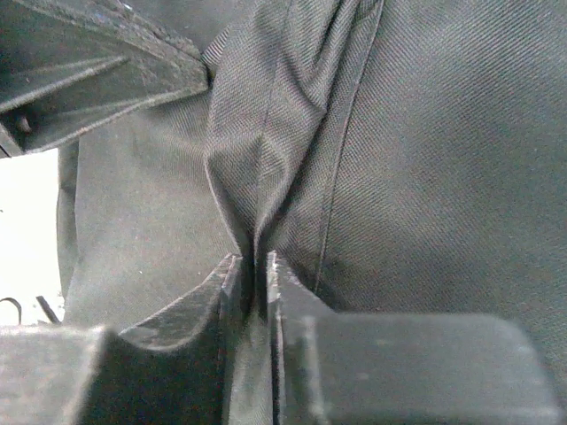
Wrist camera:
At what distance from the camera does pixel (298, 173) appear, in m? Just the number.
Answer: 0.153
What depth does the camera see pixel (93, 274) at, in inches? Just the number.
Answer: 9.8
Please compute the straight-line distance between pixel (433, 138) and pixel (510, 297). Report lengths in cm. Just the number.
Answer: 5.7
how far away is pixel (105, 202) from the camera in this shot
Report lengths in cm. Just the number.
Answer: 24.1
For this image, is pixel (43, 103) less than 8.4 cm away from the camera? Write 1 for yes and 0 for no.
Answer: 0
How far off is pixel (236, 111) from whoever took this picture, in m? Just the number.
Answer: 0.155
